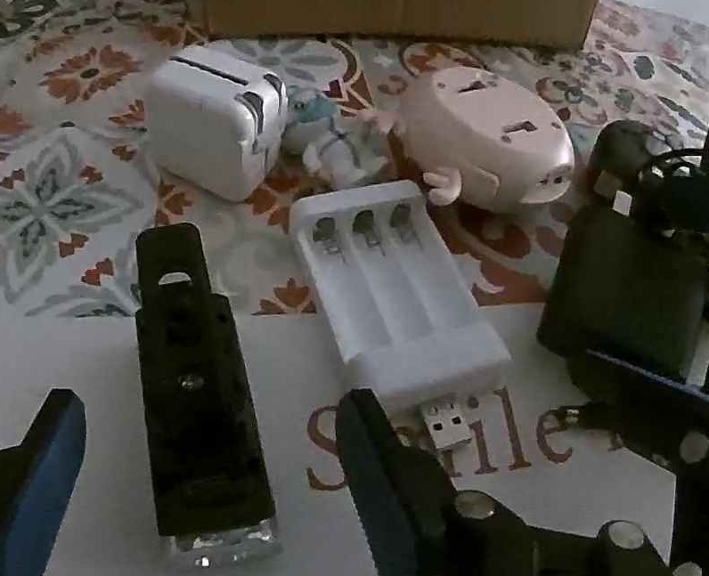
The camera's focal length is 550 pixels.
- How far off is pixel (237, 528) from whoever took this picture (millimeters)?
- The camera is separated from pixel (237, 528) by 108 mm.
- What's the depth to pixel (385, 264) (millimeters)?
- The range from the camera to pixel (385, 264) is 174 mm.
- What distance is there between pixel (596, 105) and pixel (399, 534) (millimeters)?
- Pixel (399, 534) lies at a distance from pixel (596, 105) of about 261 mm.
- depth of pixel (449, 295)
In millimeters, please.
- The depth of pixel (449, 295) is 169 mm.
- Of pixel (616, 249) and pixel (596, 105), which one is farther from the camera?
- Of pixel (596, 105) and pixel (616, 249), the one with the larger depth is pixel (596, 105).
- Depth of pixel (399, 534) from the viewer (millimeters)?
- The camera sees pixel (399, 534) at a depth of 81 mm.
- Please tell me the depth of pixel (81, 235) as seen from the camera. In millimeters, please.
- From the lens, pixel (81, 235) is about 174 mm away.
